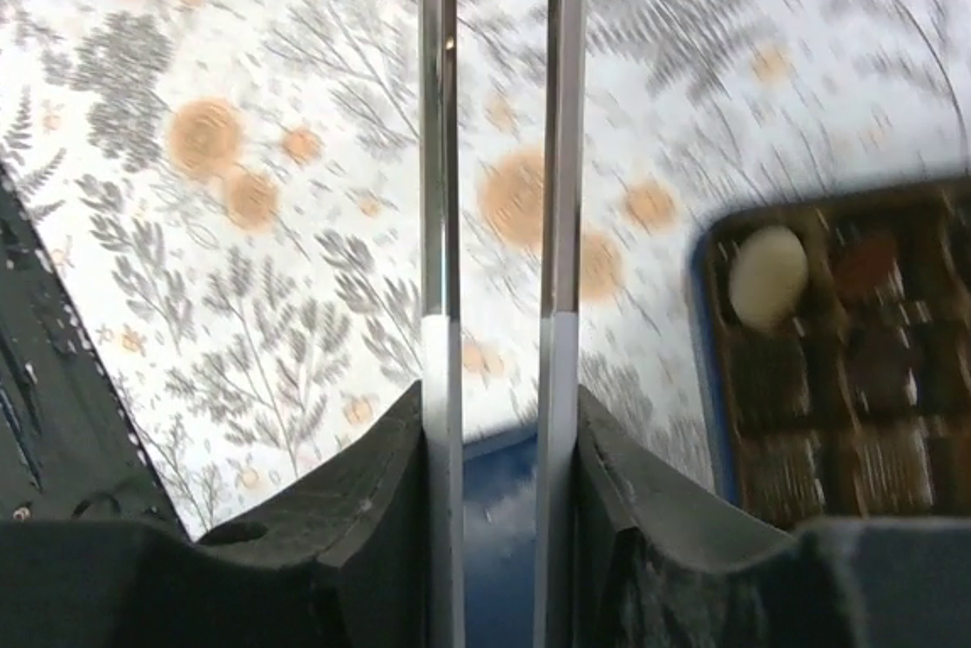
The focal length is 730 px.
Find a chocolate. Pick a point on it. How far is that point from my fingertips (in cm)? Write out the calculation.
Where the fingertips would meet: at (500, 401), depth ≈ 14.9 cm
Chocolate: at (863, 269), depth ≈ 28.6 cm
Ahead = object depth - fingertip depth = 28.6 - 14.9 = 13.7 cm
Right of the fingertips ≈ 14.2 cm
Down from the fingertips ≈ -3.4 cm
Distance = √(ahead² + right² + down²) = √(13.7² + 14.2² + (-3.4)²) = 20.0 cm
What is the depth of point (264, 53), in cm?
36.8
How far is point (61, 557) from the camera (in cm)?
3.4
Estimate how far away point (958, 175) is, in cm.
25.8
